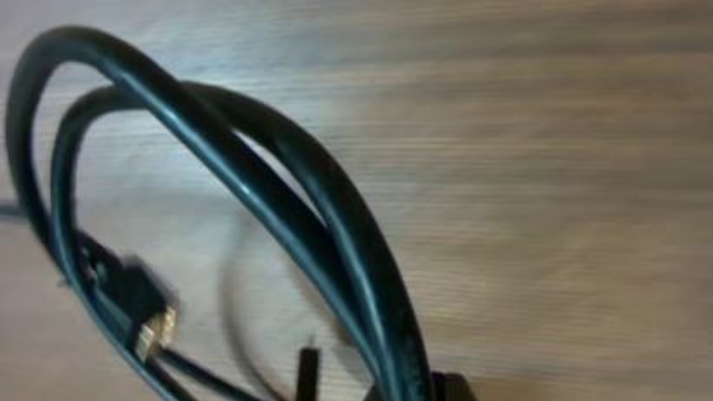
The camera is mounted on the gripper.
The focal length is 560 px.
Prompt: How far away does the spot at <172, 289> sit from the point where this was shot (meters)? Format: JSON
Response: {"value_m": 0.237}

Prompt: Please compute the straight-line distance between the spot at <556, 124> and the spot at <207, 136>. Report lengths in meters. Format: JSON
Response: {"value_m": 0.129}

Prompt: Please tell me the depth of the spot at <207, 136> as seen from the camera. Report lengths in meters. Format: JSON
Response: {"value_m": 0.070}

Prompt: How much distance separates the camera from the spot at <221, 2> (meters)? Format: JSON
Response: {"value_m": 0.219}

